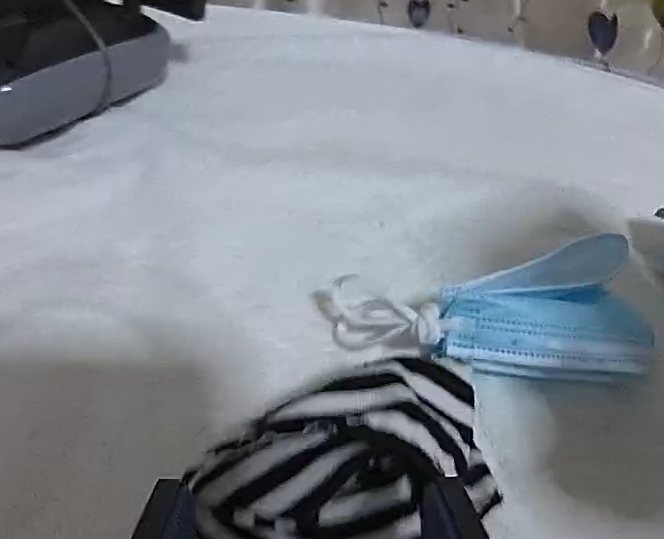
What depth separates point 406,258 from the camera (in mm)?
238

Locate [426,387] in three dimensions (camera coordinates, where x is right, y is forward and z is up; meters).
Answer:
(0.025, 0.155, -0.030)

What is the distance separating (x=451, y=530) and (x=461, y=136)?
0.26 metres

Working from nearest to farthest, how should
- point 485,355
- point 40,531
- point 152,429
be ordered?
point 40,531, point 152,429, point 485,355

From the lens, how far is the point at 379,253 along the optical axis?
0.782 feet

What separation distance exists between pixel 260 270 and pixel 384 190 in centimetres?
7.9

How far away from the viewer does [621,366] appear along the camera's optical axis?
18.9 cm

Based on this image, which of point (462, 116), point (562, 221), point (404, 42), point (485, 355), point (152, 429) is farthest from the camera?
point (404, 42)

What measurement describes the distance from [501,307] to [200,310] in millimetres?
98

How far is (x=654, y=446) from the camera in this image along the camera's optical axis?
0.614ft

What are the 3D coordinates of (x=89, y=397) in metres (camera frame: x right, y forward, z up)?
(-0.073, 0.170, -0.037)

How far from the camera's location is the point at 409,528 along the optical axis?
0.465 ft

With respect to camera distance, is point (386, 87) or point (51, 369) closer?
point (51, 369)

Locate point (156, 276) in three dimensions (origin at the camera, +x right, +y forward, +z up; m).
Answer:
(-0.062, 0.212, -0.002)

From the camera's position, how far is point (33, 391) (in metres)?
0.17

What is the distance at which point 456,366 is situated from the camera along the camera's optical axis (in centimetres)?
20.0

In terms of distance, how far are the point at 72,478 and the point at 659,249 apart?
27.7 cm

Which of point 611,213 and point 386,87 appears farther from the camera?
point 386,87

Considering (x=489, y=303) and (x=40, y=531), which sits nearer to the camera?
(x=40, y=531)

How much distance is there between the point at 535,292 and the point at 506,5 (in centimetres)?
55.6

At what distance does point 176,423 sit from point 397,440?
66 mm

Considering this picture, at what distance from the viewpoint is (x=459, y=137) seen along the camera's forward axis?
32.3cm

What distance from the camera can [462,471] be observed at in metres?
0.14
